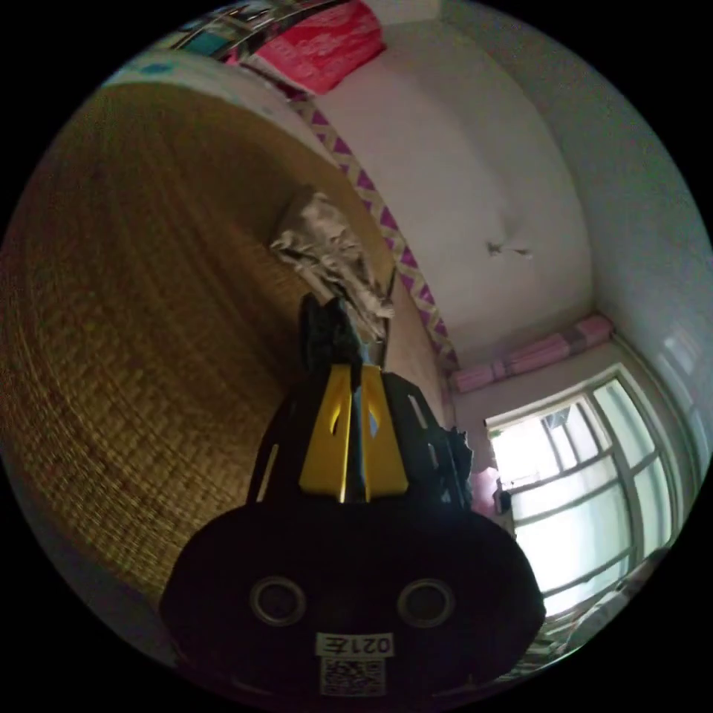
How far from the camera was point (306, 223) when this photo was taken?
278 millimetres

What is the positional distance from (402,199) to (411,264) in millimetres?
498

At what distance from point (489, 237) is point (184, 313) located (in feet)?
5.896

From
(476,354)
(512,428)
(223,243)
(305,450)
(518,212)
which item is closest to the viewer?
(305,450)

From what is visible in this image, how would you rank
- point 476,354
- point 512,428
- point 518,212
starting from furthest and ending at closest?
point 476,354, point 512,428, point 518,212

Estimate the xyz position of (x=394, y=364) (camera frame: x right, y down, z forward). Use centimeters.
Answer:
(9.9, 0.0, 60.6)

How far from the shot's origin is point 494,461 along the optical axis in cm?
126.1

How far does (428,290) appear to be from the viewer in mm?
1575

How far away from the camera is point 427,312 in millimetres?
1682

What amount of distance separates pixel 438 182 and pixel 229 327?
1.660 metres

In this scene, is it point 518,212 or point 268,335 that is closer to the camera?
point 268,335

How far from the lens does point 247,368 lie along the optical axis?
184 mm

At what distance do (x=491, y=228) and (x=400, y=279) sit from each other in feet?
2.711

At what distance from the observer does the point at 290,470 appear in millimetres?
64

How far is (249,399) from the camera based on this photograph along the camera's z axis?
17.5 cm

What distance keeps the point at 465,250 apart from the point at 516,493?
1.780 m

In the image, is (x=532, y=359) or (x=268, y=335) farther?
(x=532, y=359)

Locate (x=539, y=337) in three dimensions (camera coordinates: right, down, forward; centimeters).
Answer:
(170.6, -25.3, 156.6)

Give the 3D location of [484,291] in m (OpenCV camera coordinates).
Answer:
(1.005, -0.588, 1.476)

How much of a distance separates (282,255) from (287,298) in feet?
0.210

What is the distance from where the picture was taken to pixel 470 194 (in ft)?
3.531

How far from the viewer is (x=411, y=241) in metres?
1.372

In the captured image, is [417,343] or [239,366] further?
[417,343]
